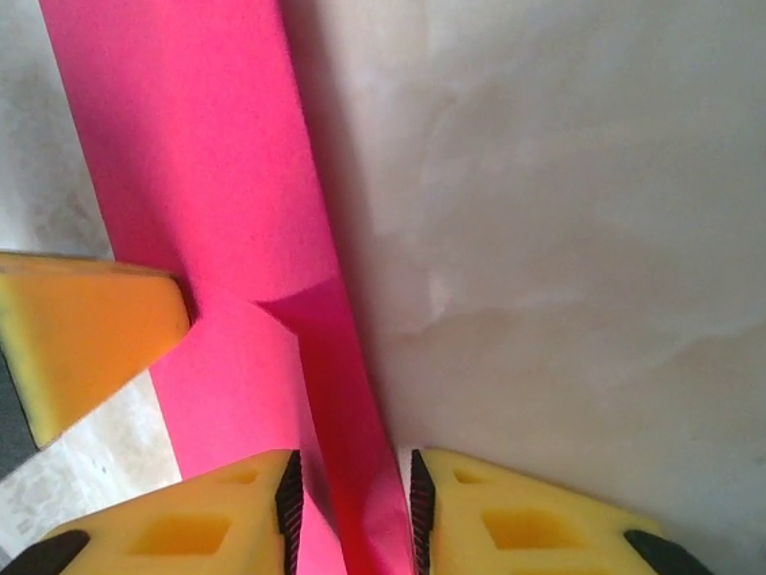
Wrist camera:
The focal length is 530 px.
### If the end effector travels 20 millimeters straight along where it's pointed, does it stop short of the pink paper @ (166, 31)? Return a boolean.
True

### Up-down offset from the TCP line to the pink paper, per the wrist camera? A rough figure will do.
70 millimeters up.

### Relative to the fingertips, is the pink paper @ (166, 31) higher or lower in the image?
Higher.

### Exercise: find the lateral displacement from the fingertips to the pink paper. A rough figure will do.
36 millimeters left.

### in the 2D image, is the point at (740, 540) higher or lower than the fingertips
Lower.

